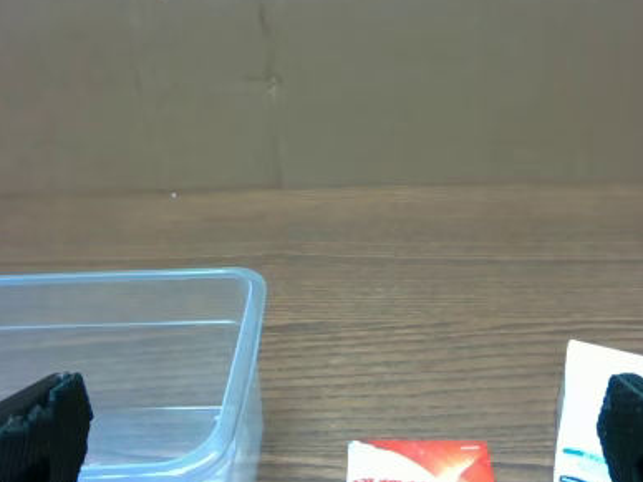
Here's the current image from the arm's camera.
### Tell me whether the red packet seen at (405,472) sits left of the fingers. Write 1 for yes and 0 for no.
0

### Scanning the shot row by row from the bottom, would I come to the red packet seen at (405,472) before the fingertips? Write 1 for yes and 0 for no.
1.

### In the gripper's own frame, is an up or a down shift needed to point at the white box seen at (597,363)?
To aim directly at the white box seen at (597,363), the end effector must shift, in its own frame, down.

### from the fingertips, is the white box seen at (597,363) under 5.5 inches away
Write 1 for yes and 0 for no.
0

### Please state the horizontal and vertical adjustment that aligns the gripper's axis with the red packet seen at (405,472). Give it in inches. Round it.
The gripper should go 1 inch to the right and 6 inches down.

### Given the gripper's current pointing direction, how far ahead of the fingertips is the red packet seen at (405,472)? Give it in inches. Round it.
Still 4 inches.

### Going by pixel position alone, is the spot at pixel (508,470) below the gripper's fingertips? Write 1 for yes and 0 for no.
1.

